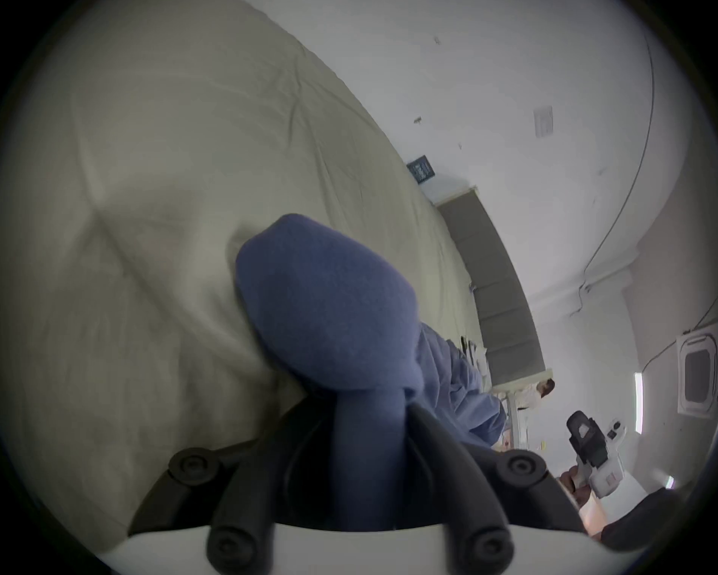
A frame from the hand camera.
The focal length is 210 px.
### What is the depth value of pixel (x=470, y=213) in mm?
approximately 1186 millimetres

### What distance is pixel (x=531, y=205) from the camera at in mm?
approximately 1207 millimetres

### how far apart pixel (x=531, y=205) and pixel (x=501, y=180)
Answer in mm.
approximately 427 millimetres

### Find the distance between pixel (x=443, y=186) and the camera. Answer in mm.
approximately 1154 millimetres

